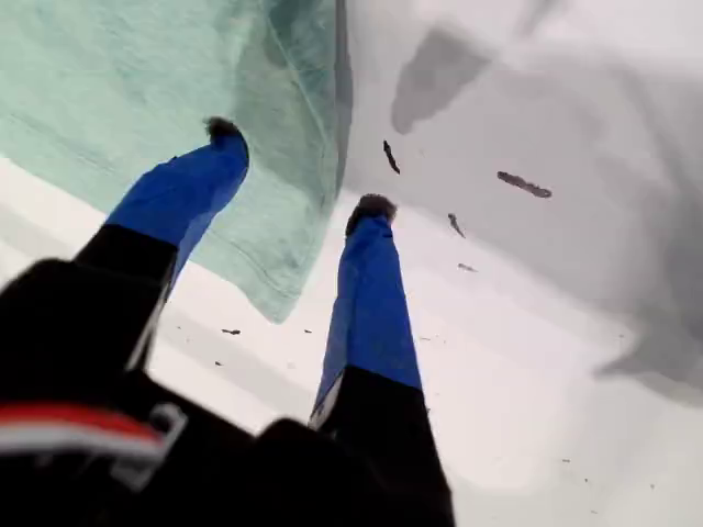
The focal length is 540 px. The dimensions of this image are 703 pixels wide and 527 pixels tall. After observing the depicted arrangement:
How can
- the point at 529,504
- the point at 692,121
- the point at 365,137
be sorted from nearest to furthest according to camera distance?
the point at 692,121
the point at 365,137
the point at 529,504

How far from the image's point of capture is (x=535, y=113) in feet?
0.519

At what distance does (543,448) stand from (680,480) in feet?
0.163

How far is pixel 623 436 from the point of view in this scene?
0.206m

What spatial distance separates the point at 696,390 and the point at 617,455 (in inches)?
1.82

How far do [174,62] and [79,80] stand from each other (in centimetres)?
6.2

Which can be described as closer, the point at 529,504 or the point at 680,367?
the point at 680,367

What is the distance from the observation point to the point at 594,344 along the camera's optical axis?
0.625 ft

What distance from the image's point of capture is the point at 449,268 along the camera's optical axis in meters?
0.201

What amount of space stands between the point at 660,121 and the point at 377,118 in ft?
0.273

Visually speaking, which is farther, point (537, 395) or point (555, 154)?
point (537, 395)

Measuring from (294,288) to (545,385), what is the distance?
114 mm

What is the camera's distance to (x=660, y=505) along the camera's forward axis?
21.6 centimetres

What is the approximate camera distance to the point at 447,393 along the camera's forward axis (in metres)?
0.238

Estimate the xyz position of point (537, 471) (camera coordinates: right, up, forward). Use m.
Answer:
(0.083, -0.092, 0.239)

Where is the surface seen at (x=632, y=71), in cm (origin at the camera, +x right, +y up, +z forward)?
(7.4, 5.0, 14.2)

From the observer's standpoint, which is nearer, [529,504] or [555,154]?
[555,154]

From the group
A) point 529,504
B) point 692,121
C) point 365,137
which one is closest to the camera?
point 692,121

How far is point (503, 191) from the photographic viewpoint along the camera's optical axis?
6.91 inches

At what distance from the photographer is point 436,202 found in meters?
0.189

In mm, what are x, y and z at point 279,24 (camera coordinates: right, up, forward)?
(-22, 78, 177)

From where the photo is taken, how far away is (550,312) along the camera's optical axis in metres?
0.192

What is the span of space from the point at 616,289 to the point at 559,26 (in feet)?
0.275
